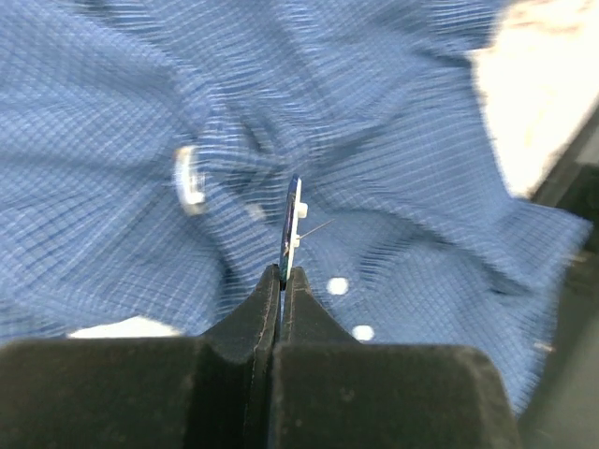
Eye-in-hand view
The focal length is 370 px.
How do the fine pin located at (317, 227) and the brooch located at (294, 220) compare, which is closer to the camera?
brooch

The spot at (381, 242) or the spot at (321, 298), which one's closer?
spot at (321, 298)

is the spot at (226, 240) closer than 43 cm to the camera
yep

